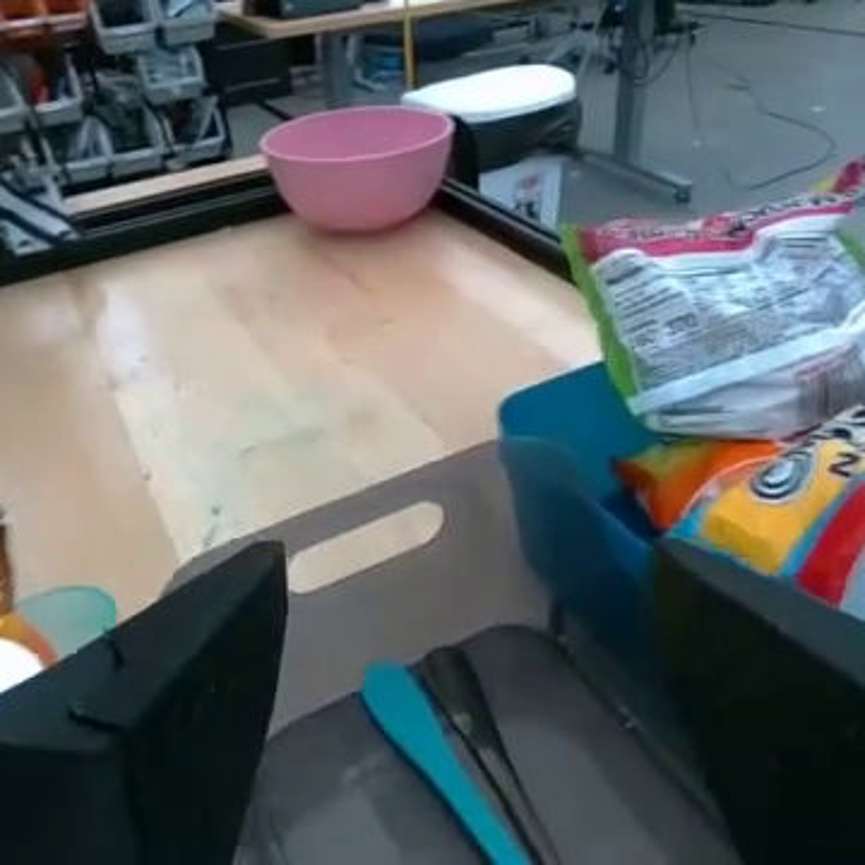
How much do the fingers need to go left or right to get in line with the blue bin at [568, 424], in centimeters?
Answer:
6.3 cm right
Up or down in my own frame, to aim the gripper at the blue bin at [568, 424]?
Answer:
down
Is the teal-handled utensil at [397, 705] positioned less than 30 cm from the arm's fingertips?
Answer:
yes
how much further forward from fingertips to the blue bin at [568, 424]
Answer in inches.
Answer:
~8.1 in
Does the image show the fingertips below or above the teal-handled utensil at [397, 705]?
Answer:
above
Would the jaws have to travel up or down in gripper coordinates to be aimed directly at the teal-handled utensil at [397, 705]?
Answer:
down
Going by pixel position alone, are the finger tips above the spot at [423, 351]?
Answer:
no
